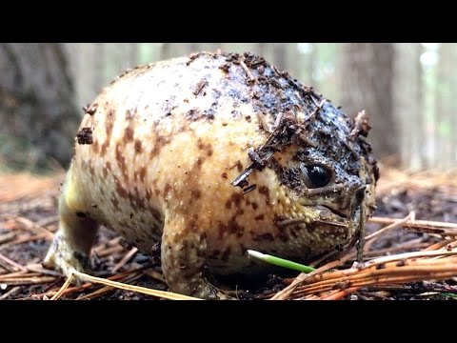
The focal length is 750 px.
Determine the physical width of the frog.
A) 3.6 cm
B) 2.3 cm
A
